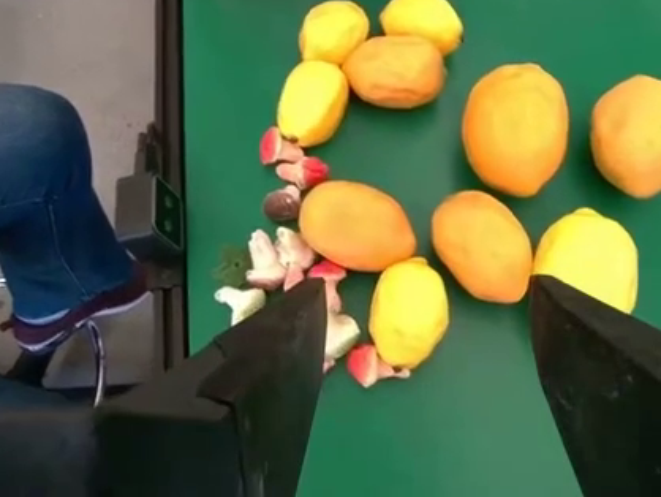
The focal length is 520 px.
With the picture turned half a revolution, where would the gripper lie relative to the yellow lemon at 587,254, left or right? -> right
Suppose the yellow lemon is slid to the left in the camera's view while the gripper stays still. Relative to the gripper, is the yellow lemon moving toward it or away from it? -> toward it
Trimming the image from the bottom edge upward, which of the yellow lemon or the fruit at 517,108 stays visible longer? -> the fruit
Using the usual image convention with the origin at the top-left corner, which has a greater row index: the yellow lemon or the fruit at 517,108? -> the yellow lemon
